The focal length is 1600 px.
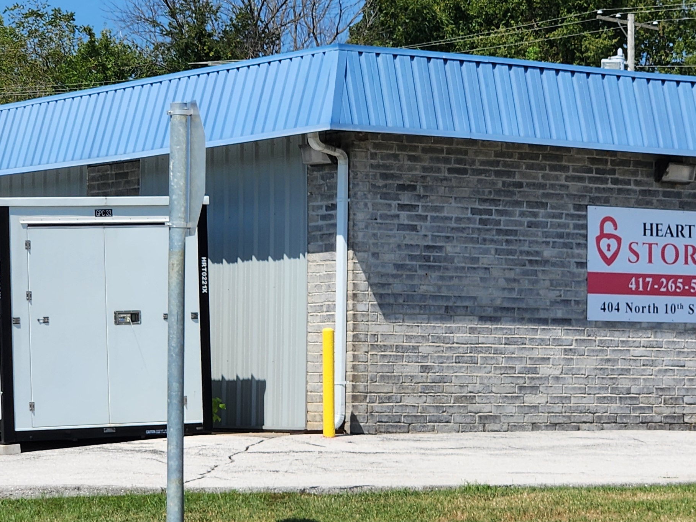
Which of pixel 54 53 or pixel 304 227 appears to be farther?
pixel 54 53

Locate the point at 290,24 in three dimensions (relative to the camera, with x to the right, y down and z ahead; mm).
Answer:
(-2064, -8491, 57581)

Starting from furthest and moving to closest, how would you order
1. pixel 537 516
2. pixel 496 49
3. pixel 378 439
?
1. pixel 496 49
2. pixel 378 439
3. pixel 537 516

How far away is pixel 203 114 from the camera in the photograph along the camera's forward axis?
2037 cm

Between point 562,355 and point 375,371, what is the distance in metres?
2.77

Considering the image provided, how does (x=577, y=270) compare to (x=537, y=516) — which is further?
(x=577, y=270)

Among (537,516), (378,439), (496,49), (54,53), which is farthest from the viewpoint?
(54,53)

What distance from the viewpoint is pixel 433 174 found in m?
20.2

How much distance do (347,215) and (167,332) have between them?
5507 millimetres

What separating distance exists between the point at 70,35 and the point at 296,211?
51050 millimetres

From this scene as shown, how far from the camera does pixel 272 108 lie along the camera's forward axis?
1949 centimetres

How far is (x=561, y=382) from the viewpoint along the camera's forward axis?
2098 centimetres

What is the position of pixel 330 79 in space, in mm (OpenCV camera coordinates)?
(-208, -2148, 18956)

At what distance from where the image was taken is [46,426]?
17535 mm

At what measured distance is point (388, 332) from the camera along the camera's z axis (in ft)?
65.2

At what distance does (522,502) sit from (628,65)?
4002 cm

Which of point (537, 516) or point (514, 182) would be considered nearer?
point (537, 516)

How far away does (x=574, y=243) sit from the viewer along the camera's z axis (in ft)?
69.4

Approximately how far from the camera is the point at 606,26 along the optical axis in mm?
56792

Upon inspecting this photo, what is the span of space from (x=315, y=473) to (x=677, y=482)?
336 centimetres

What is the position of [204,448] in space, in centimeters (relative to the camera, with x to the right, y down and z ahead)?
(-160, 208, 1765)

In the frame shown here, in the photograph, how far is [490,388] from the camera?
20518 millimetres

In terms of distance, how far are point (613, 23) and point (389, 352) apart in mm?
39328
